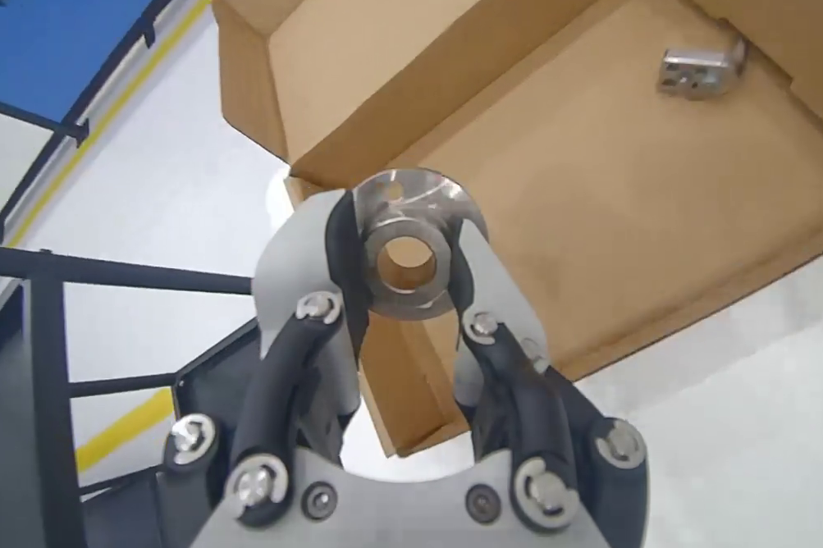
To fit around the bracket, the fingers should spread 3 centimeters.
Out of the bracket and the table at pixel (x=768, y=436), the one further from the camera is the bracket.
